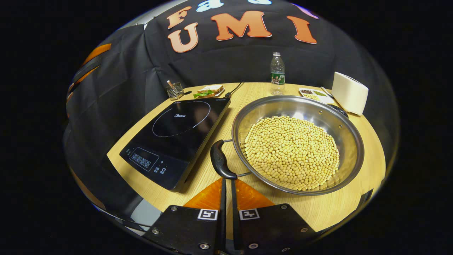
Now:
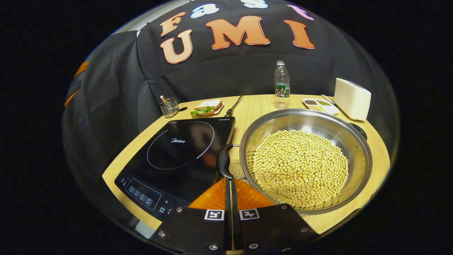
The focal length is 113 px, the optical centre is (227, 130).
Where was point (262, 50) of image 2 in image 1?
[264, 43]
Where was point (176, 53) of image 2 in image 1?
[182, 43]
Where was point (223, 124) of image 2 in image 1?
[219, 103]
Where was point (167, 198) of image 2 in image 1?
[163, 159]
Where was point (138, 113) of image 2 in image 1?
[145, 97]
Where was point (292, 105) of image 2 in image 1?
[287, 93]
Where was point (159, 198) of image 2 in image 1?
[157, 159]
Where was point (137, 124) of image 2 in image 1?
[144, 107]
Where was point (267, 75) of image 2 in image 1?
[267, 65]
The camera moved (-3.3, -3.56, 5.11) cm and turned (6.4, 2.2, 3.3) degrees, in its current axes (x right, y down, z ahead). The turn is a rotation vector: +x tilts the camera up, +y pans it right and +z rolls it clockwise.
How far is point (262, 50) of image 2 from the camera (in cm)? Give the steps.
Same point in image 1: (264, 43)
Lens distortion: too large to triangulate
Depth by eye ~ 47.6 cm
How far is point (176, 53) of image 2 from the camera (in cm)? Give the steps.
Same point in image 1: (182, 43)
Lens distortion: too large to triangulate
Depth by eye ~ 54.7 cm
